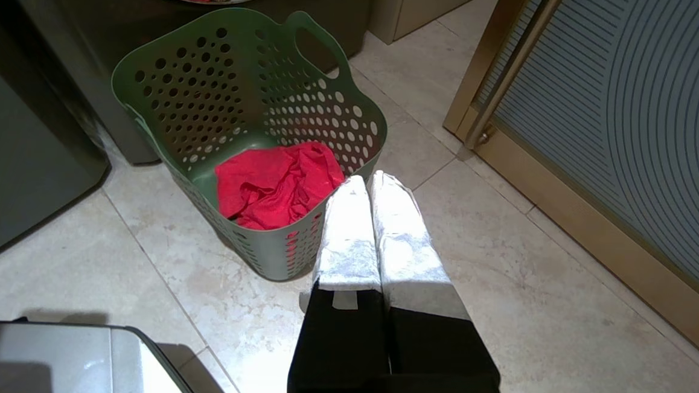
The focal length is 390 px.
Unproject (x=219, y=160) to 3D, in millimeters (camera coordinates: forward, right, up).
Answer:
(823, -278, 77)

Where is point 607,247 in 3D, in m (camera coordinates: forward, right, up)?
(0.764, 0.502, -0.099)

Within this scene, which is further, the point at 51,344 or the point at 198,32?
the point at 198,32

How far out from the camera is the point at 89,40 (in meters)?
0.551

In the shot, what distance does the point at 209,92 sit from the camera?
70.8 cm

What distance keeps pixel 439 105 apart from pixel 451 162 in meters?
0.171

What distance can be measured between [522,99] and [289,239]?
0.529 m

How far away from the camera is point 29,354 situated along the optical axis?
1.326 feet

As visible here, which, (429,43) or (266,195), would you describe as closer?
(266,195)

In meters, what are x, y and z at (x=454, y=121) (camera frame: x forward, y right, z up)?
(0.904, 0.242, 0.172)

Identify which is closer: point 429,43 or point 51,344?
point 51,344

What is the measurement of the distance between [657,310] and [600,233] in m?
0.179

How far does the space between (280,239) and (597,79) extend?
537 mm

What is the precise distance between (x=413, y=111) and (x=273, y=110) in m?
0.364

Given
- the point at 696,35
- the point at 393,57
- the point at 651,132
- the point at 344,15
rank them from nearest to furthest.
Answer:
1. the point at 696,35
2. the point at 651,132
3. the point at 344,15
4. the point at 393,57

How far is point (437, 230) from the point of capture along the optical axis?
807 millimetres

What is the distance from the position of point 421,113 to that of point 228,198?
0.511m

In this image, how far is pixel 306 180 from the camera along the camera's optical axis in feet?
2.330

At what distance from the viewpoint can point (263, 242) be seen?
1.576ft

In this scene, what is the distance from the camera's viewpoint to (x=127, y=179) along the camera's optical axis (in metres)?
0.794

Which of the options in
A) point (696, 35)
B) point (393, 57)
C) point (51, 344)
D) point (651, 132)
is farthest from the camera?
point (393, 57)

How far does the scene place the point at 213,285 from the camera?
704mm

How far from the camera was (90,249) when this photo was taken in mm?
711
